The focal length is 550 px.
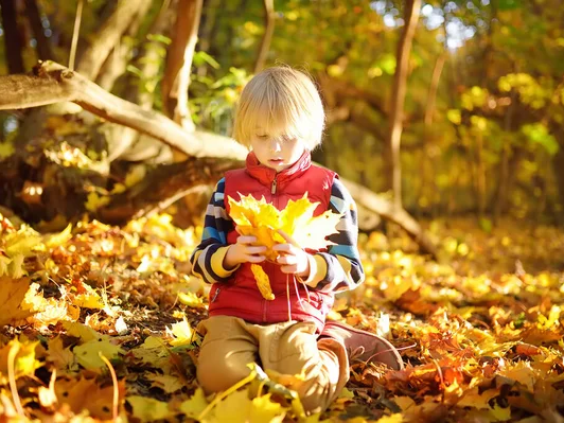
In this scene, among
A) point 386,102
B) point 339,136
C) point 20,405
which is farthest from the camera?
point 339,136

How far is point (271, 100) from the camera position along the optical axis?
1887 millimetres

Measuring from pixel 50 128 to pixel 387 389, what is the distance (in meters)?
3.13

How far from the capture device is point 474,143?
7995 mm

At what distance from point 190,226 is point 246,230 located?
2.97 meters

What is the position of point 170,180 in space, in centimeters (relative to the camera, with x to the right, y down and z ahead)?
(-76, -21, 370)

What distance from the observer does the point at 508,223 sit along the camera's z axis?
9227 millimetres

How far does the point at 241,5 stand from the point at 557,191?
276 inches

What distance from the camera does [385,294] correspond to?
3.39 metres

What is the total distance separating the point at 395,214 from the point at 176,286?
2.81 meters

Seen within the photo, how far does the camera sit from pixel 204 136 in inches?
152

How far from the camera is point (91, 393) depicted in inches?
58.9

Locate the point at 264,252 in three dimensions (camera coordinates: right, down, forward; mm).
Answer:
(-55, 130, 1713)

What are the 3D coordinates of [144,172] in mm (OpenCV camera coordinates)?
(-1058, -302, 4217)

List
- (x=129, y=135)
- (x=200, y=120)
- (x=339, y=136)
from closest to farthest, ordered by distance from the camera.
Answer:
(x=129, y=135), (x=200, y=120), (x=339, y=136)

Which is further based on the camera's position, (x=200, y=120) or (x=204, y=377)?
(x=200, y=120)

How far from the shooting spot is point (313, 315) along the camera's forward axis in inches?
75.2

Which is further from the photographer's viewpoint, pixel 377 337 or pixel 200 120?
pixel 200 120

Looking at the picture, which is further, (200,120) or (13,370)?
(200,120)

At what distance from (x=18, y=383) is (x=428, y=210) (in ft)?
30.7

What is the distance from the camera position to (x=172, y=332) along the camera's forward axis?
2108 millimetres

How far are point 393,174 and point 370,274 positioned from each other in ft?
7.34

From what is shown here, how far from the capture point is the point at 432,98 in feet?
22.9
